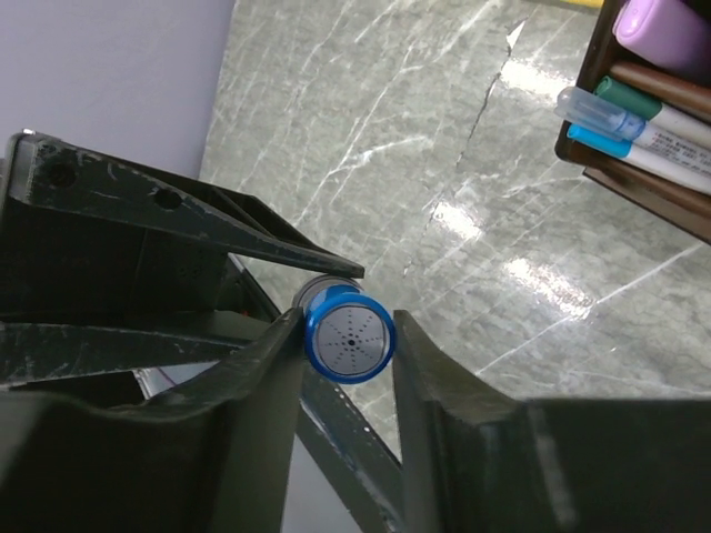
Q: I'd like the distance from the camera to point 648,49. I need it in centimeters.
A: ~18.9 centimeters.
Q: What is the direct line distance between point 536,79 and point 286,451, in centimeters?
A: ~34.6 centimeters.
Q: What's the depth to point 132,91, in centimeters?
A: ~70.5 centimeters.
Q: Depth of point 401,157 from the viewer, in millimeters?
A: ~449 millimeters.
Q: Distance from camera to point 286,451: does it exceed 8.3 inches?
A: Nope.
